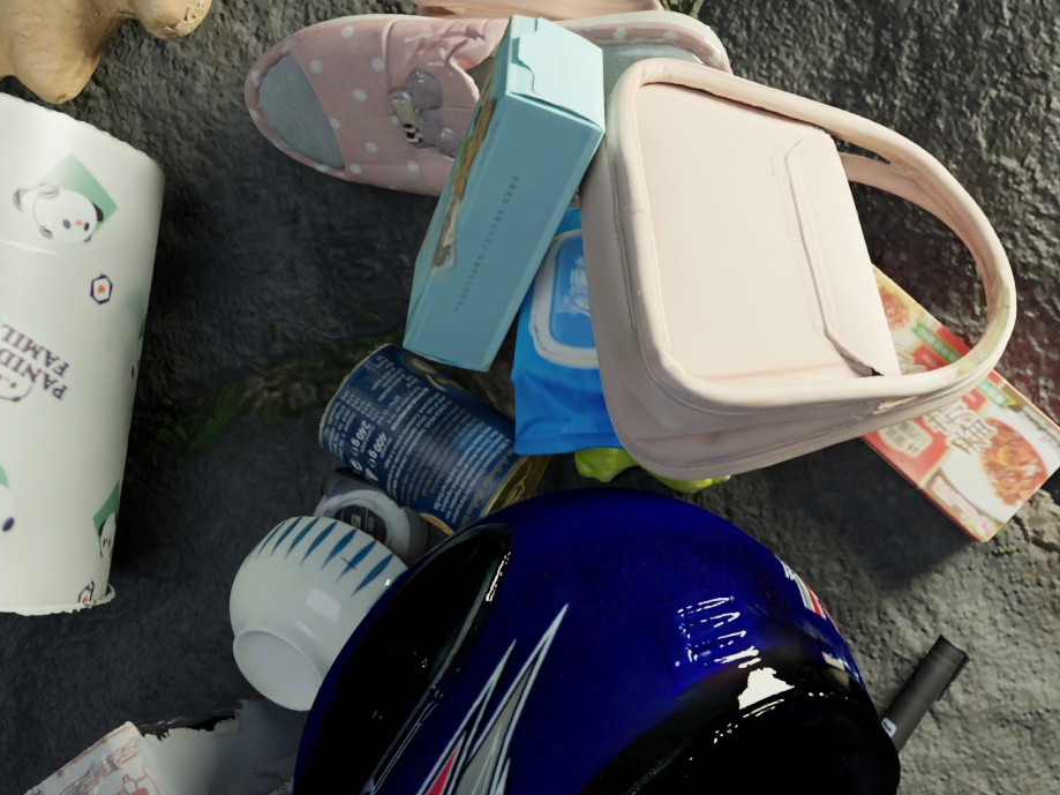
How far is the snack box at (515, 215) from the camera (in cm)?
54.7
